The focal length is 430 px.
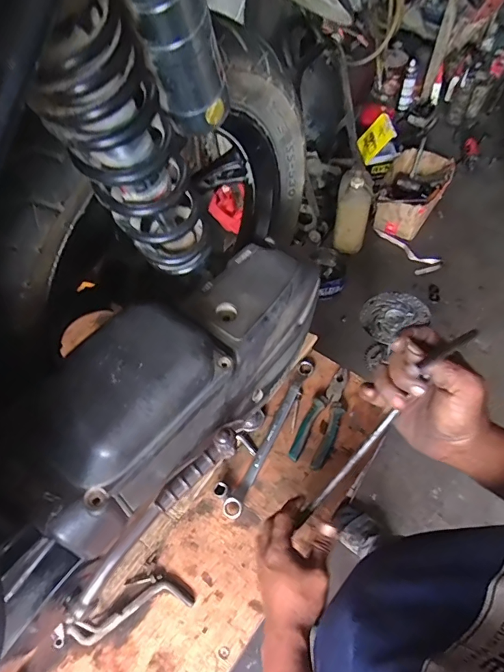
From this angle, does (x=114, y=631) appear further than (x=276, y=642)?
Yes

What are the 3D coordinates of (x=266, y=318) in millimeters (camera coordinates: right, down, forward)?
(12, -11, 365)

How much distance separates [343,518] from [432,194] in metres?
1.396

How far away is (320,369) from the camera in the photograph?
2.372 ft

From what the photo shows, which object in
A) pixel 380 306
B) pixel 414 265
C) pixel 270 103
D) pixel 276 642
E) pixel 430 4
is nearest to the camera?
pixel 276 642

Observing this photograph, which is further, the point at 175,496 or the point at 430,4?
the point at 430,4

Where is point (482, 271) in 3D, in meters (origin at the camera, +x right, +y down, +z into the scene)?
(0.904, -0.235, 1.737)

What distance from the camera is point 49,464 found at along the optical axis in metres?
0.273

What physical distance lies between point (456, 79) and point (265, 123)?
2.238m

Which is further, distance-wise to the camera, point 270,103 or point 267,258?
point 270,103

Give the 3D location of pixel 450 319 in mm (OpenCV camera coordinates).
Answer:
(746, -49, 1635)

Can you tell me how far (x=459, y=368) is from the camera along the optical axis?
0.364m

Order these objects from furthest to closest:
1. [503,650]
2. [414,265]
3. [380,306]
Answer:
1. [414,265]
2. [380,306]
3. [503,650]

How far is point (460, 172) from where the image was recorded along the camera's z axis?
2.022 metres

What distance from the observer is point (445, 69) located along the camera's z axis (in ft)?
7.480

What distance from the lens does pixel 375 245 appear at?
1808mm

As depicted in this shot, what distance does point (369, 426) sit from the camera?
0.661 metres

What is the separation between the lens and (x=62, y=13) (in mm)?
191

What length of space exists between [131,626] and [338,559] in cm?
77.0

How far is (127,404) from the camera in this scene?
272 mm

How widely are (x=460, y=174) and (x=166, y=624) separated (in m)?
2.101

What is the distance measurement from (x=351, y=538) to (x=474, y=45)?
2.391 metres

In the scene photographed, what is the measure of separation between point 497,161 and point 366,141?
609 mm
